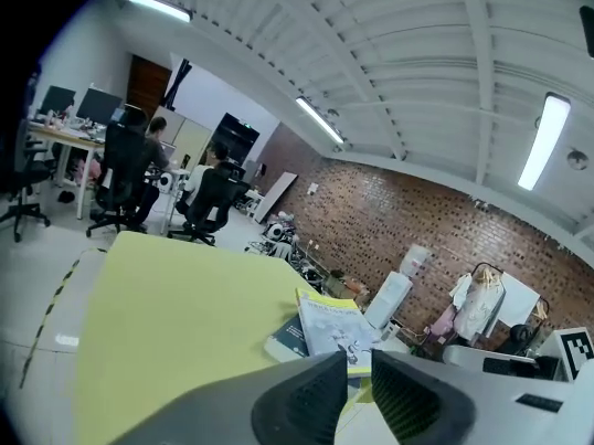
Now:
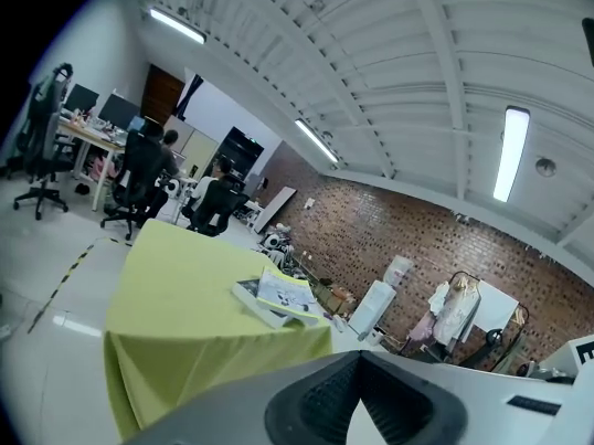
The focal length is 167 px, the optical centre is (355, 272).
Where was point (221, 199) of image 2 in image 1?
[218, 189]
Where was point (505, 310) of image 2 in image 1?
[527, 304]
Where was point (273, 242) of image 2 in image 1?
[276, 232]
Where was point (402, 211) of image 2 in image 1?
[416, 195]
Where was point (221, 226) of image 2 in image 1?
[220, 221]
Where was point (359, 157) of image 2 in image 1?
[366, 137]
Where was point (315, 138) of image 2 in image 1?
[317, 117]
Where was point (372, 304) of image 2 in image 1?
[388, 296]
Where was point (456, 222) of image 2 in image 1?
[475, 208]
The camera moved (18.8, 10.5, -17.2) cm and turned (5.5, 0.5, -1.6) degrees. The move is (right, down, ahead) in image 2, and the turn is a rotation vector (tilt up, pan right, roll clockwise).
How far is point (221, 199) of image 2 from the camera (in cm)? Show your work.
Same point in image 1: (218, 189)
Lens distortion: too large to triangulate
Depth ~ 148.4 cm
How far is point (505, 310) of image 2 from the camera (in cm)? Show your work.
Same point in image 1: (527, 304)
Lens distortion: too large to triangulate
Depth ~ 148.6 cm
